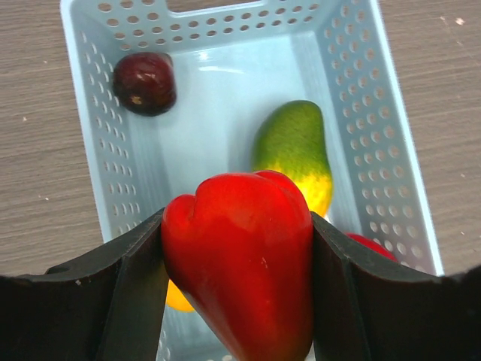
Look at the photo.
Question: What gripper opening do I need for the dark purple fruit at [144, 83] in inches?
Answer: 1.8 in

Question: Estimate, in the real 3D scene, the distance from the light blue basket at [249, 58] to the dark purple fruit at [144, 83]. (Unit: inches)
Answer: 4.2 in

Question: Given the light blue basket at [249, 58] and the dark purple fruit at [144, 83], return the one closer to the camera.
Answer: the dark purple fruit

